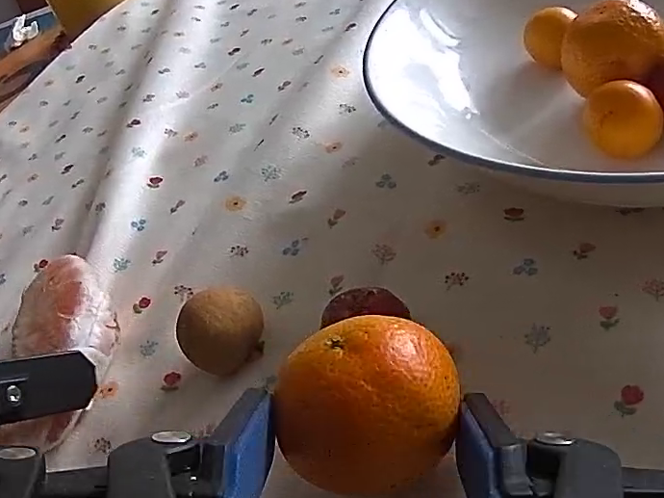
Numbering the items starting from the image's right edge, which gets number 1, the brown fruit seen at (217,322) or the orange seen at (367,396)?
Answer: The orange
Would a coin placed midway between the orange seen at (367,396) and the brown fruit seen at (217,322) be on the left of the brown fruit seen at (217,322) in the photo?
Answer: No
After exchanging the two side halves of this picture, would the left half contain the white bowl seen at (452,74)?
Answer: Yes
